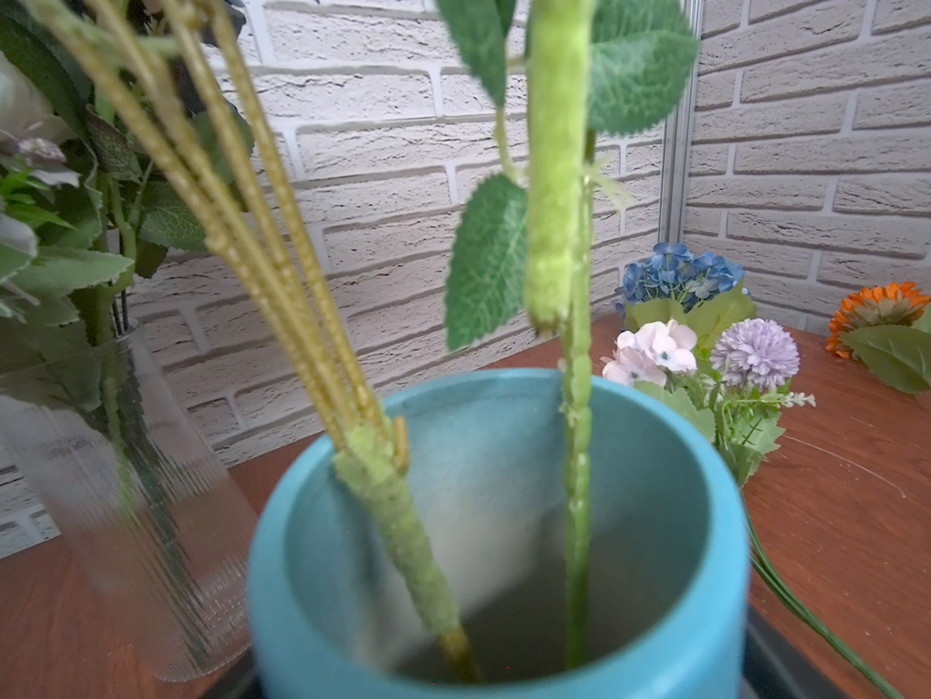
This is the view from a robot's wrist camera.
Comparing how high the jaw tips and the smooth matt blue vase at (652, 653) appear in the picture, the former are higher.
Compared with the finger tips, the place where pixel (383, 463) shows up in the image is higher.
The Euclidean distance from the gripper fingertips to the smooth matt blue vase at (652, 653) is 54 mm.
